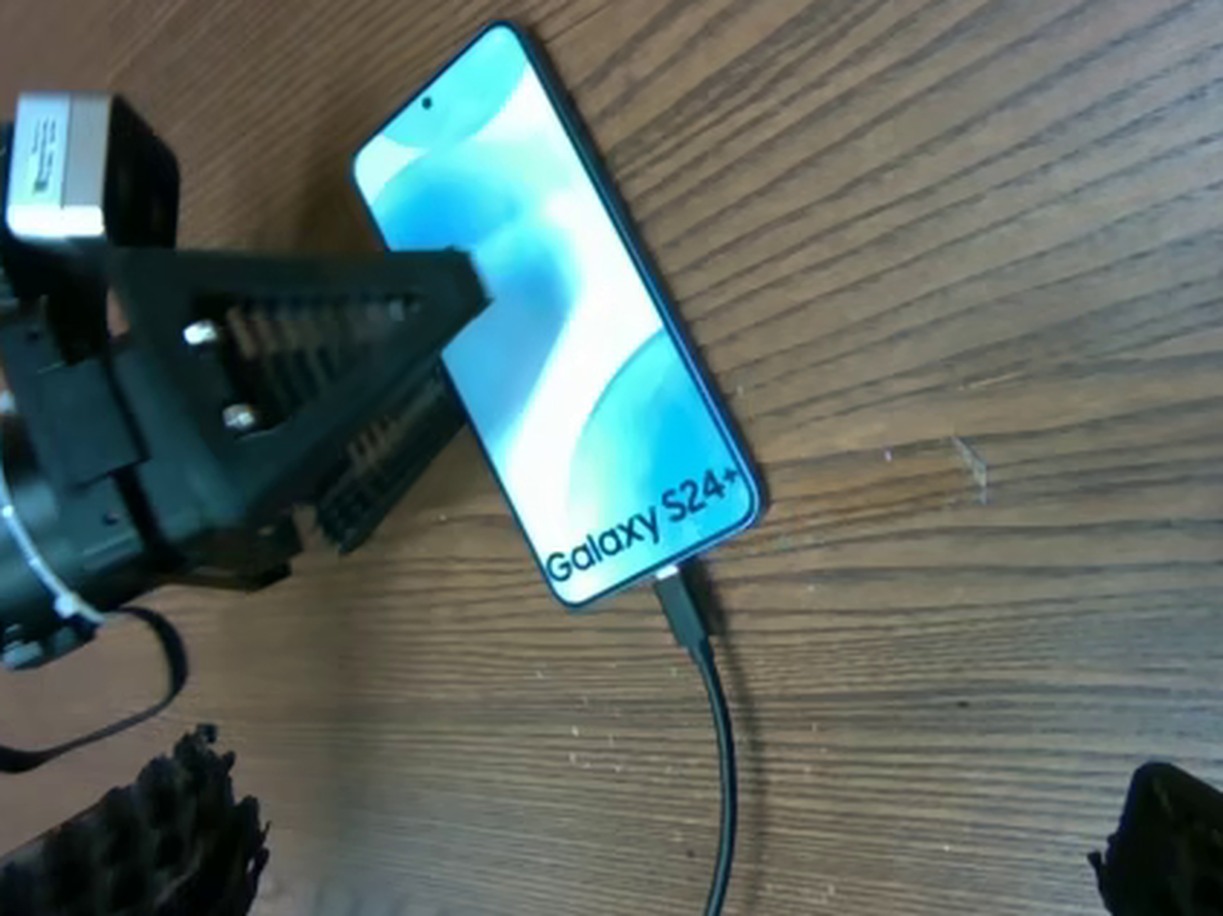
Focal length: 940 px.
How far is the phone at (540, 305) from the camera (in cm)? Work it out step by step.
Physical size ≈ 16.2 cm
Opposite edges: (428, 82), (670, 565)
Size in the image = √((670 - 428)² + (565 - 82)²) = 540 px
Depth = focal length · physical size / size in the image = 940 · 16.2 / 540 = 28.2 cm
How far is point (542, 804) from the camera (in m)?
0.338
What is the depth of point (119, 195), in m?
0.245
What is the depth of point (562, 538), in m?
0.291
